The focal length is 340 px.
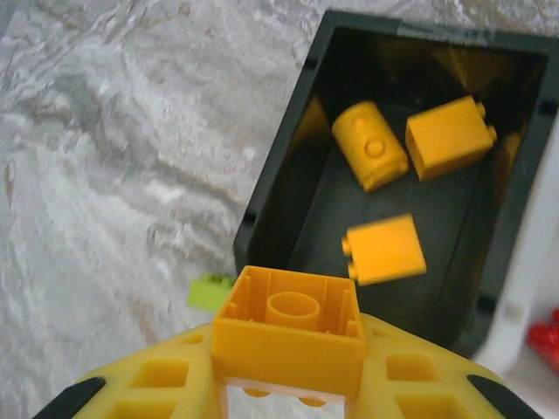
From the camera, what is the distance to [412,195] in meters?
0.23

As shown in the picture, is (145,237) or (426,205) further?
(145,237)

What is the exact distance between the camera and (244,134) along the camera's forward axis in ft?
0.91

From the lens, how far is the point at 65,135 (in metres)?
0.34

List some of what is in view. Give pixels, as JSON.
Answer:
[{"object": "single yellow-orange lego", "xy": [288, 327]}]

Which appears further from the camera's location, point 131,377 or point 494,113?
point 494,113

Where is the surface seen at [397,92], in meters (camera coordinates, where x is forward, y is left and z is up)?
(0.223, -0.077, 0.078)

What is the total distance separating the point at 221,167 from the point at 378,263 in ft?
0.49

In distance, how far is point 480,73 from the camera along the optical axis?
17.8 cm

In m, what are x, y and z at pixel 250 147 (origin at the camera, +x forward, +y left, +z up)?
(0.274, 0.024, 0.050)

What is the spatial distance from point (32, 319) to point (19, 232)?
0.09m

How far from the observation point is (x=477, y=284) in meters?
0.14

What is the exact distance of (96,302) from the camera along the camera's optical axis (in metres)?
0.29

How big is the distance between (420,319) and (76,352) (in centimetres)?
27.5

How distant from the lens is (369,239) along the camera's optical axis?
20.0cm

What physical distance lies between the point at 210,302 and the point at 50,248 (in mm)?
192

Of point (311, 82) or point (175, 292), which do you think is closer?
point (311, 82)

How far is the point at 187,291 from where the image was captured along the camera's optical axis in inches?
10.47
